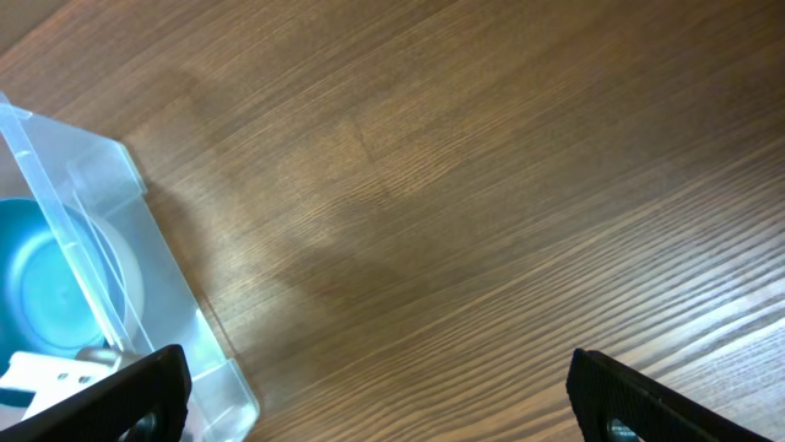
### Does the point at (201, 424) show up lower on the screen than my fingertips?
Yes.

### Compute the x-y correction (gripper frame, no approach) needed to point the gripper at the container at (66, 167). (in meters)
0.273 m to the left and 0.027 m down.

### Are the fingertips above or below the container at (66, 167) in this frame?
Below.

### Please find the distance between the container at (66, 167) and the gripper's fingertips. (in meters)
0.369 m.

